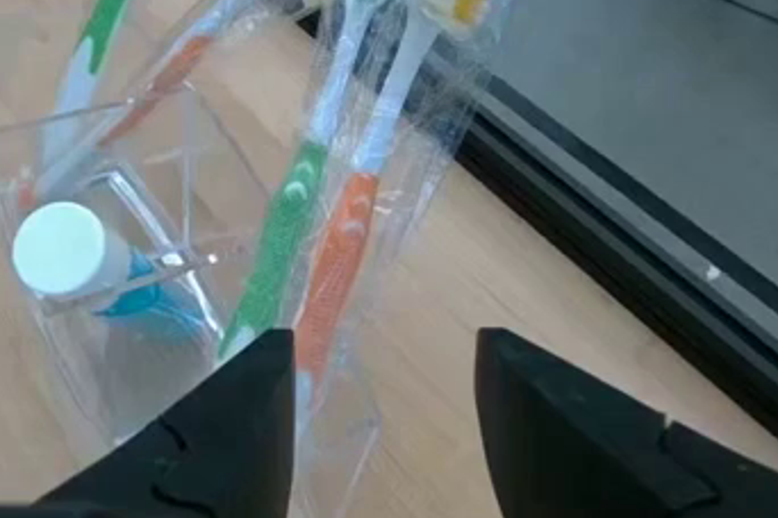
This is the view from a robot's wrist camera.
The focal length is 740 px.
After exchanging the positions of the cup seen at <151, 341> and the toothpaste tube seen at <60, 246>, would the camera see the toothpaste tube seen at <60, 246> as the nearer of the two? No.
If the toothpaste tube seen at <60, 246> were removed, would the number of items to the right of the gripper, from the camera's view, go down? No.
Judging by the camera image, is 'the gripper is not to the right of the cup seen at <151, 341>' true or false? False.
